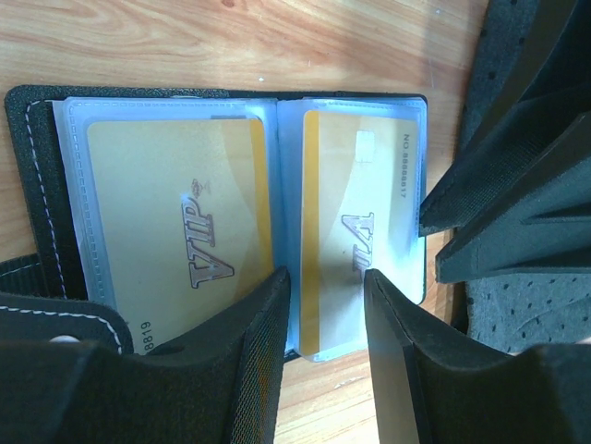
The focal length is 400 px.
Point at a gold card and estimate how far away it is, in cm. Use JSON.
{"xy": [179, 168], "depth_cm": 11.6}
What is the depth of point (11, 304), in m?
0.09
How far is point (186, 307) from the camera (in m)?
0.12
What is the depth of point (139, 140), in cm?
10.8
